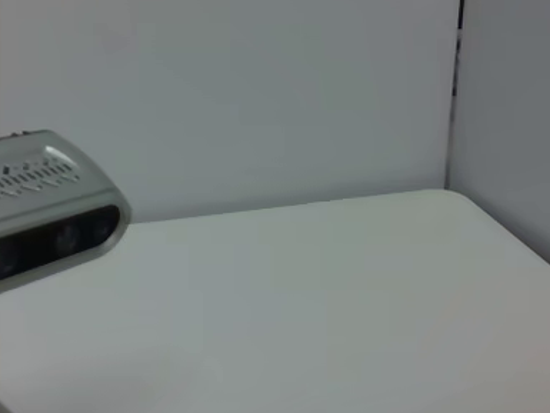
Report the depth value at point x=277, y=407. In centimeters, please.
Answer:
About 48.7 cm from the camera.
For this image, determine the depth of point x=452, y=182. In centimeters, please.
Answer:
I'd say 80.7 cm.
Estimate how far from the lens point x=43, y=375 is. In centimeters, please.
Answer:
I'd estimate 51.4 cm.
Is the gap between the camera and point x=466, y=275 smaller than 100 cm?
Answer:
Yep
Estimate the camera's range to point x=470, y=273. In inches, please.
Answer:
24.6 in from the camera.
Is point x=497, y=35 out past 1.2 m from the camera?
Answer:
Nope
